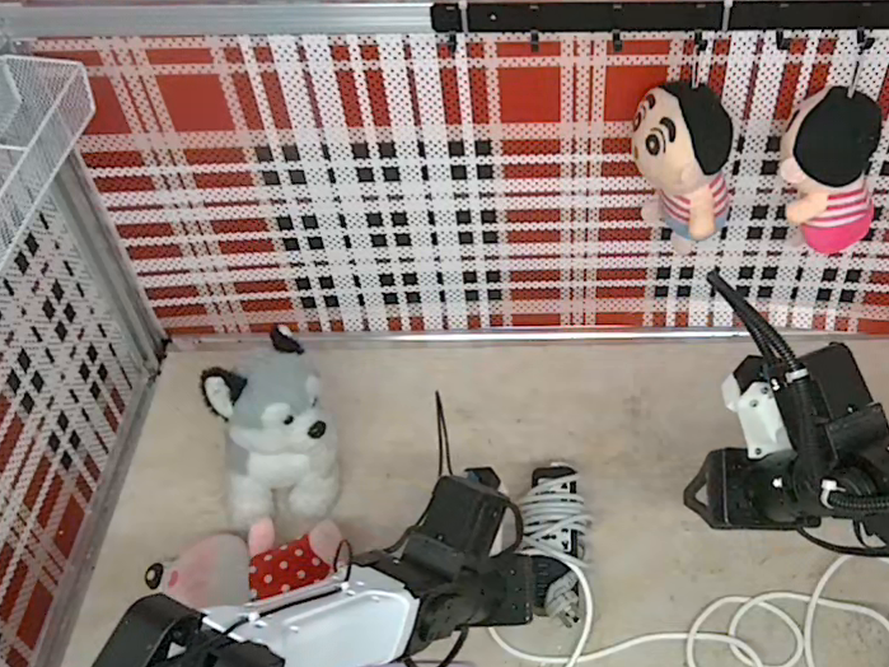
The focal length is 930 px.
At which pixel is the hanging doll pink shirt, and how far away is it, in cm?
(826, 182), 98.4 cm
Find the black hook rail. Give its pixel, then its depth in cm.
(866, 15), 89.7 cm
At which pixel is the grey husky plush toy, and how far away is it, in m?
(281, 470), 0.997 m
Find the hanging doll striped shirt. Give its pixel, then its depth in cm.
(682, 133), 92.8 cm
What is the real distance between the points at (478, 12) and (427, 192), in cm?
26.6
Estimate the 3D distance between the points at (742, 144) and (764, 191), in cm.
7.6
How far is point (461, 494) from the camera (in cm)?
75.0
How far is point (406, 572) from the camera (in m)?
0.711
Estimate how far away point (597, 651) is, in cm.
94.5
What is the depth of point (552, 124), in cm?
104.4
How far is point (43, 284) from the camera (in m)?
1.041
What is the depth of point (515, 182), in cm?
111.2
